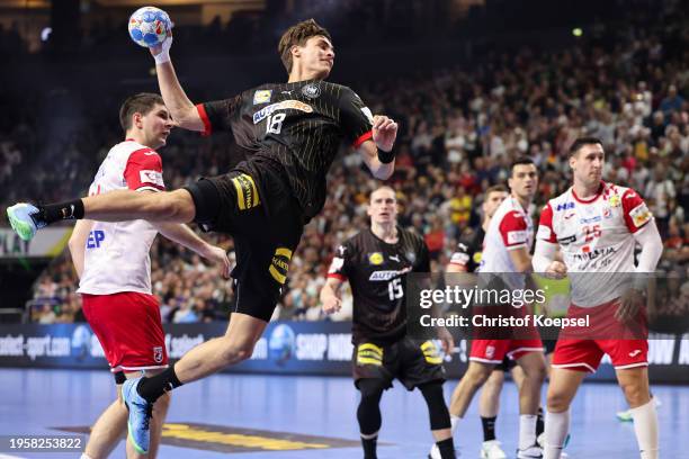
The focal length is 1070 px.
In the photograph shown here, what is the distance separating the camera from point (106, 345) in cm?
705

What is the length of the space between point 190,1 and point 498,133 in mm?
15516

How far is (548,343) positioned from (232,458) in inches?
224

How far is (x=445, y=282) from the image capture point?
438 inches

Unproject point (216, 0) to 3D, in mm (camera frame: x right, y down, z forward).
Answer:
(-4280, -7674, 35906)

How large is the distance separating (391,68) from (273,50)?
378cm

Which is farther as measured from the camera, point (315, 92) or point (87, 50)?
point (87, 50)

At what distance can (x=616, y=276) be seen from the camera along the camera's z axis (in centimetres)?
777

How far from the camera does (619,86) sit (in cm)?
2344

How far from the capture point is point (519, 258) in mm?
9219

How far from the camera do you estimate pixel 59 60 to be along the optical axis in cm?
3531

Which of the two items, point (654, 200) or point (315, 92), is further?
point (654, 200)

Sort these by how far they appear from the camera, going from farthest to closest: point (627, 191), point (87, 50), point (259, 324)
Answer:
point (87, 50), point (627, 191), point (259, 324)

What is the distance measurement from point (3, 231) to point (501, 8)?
1566 centimetres

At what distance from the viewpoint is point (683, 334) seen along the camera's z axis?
1662cm

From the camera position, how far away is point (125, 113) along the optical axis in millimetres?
7379

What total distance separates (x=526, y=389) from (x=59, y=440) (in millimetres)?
4413

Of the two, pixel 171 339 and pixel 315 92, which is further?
pixel 171 339

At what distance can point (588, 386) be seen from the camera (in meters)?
17.3

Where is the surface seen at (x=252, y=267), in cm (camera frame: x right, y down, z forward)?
(-54, 22, 628)

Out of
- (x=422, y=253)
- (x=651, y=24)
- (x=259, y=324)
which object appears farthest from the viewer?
(x=651, y=24)

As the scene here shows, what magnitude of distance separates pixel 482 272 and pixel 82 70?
1093 inches

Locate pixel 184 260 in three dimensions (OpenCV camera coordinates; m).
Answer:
(-3.89, 0.75, 25.97)
